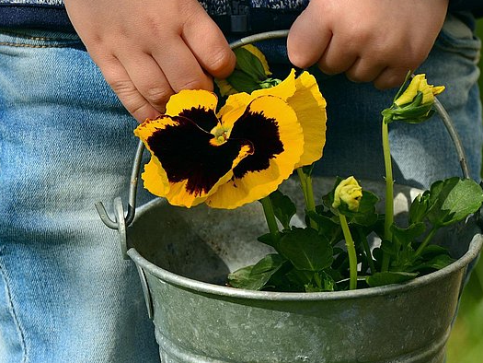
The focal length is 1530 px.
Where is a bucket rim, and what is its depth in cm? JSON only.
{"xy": [305, 296], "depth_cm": 64.4}
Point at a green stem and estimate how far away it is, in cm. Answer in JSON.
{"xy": [387, 192], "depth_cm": 70.7}
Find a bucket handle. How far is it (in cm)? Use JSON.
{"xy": [274, 35], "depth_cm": 70.6}
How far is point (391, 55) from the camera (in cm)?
73.7
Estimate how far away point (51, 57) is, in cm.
79.9
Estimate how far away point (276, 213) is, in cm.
71.6
